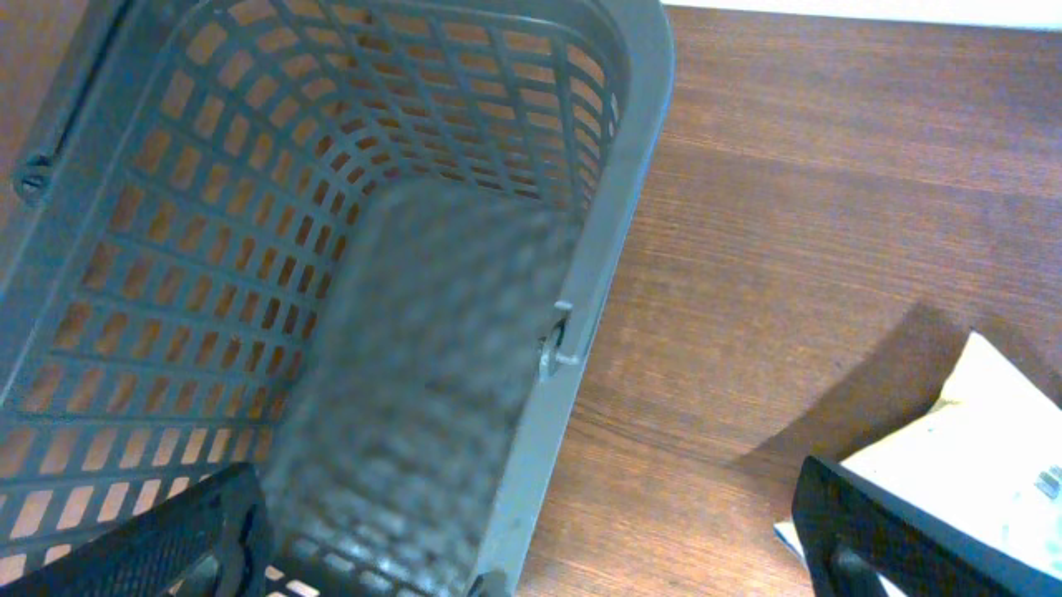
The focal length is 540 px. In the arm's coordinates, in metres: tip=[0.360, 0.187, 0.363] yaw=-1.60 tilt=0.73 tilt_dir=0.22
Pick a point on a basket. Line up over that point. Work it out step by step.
Basket: pixel (329, 176)
Where the gripper would land: (624, 447)
Error right in the picture ~ -0.236 m
Error up in the picture ~ 0.220 m
Picture right, in the arm's axes = (cos(yaw), sin(yaw)) = (cos(-1.60), sin(-1.60)) = (-0.029, -1.000)
Picture up, in the arm's axes = (-sin(yaw), cos(yaw)) = (1.000, -0.029)
Move = error right * picture right + error up * picture up = -0.236 * (-0.029, -1.000) + 0.220 * (1.000, -0.029) = (0.227, 0.230) m
Target = tip + move = (0.360, 0.187) + (0.227, 0.230) = (0.587, 0.417) m
Length of the move = sqrt(0.227**2 + 0.230**2) = 0.323 m
Lined up to begin with (within 0.02 m)? 0.323 >= 0.02, so no
